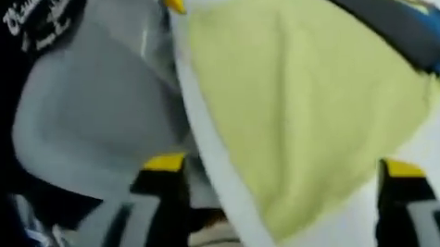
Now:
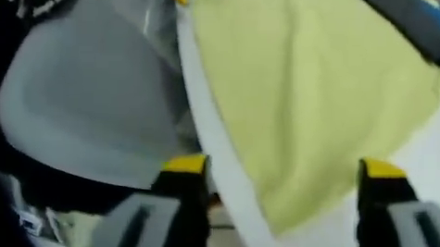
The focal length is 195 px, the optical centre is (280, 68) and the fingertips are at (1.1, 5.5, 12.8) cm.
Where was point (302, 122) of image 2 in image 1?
[296, 138]
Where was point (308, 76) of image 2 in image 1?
[300, 93]
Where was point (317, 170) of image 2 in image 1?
[312, 181]
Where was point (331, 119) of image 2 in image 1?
[323, 134]
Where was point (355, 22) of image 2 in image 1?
[343, 37]
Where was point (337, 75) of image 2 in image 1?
[327, 91]
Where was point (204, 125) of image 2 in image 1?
[204, 142]
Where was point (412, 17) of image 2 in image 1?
[400, 26]
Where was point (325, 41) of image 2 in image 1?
[315, 58]
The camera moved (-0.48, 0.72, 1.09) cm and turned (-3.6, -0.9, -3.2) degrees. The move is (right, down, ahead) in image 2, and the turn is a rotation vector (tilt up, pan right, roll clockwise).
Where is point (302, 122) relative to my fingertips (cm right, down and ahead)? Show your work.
Match in image 1: (296, 138)
Lens distortion: small
With the camera's turn undone = (296, 138) rotated by (3.6, 0.9, 3.2) degrees = (295, 125)
Disparity in x = 295 - 302 = -7 px, too small to triangulate
Estimated depth: about 15.1 cm
Right of the camera: about 1.8 cm
Down from the camera: about 4.3 cm
From the fingertips = (right, down, depth) - fingertips = (1.8, 4.3, 15.1) - (1.1, 5.5, 12.8) = (0.7, -1.2, 2.3) cm
Would closing now pinch that exact spot? no
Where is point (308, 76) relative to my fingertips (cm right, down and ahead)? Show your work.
Match in image 1: (300, 93)
Lens distortion: small
With the camera's turn undone = (300, 93) rotated by (3.6, 0.9, 3.2) degrees = (302, 82)
Disparity in x = 302 - 308 = -6 px, too small to triangulate
Estimated depth: about 17.9 cm
Right of the camera = (x - centre x) * depth / focal length = (308 - 280) * 17.9 / 195 = 2.6 cm
Down from the camera = (y - centre y) * depth / focal length = (76 - 68) * 17.9 / 195 = 0.7 cm
From the fingertips = (right, down, depth) - fingertips = (2.6, 0.7, 17.9) - (1.1, 5.5, 12.8) = (1.5, -4.8, 5.1) cm
Would closing now pinch that exact spot? no
